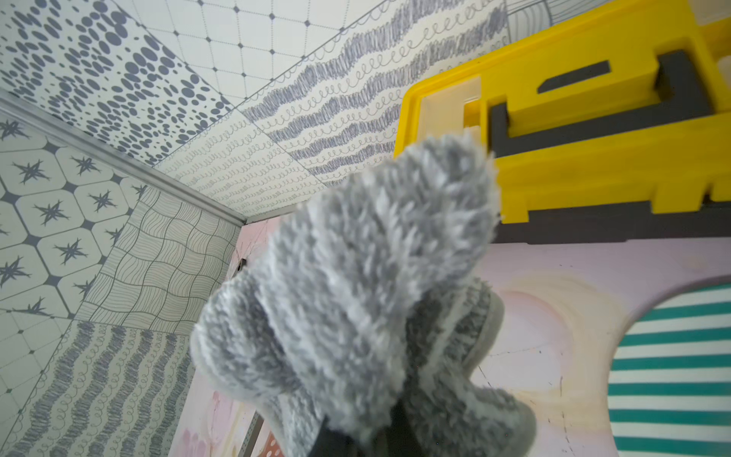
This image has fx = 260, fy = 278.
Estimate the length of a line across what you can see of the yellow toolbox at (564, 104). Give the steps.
Actual size ≈ 16.5 cm
Edges: (559, 24), (571, 207)
Size in the image = √((571 − 559)² + (207 − 24)²) = 183 px
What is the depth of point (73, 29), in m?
0.36
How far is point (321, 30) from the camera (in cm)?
32.4
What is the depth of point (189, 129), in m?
0.51
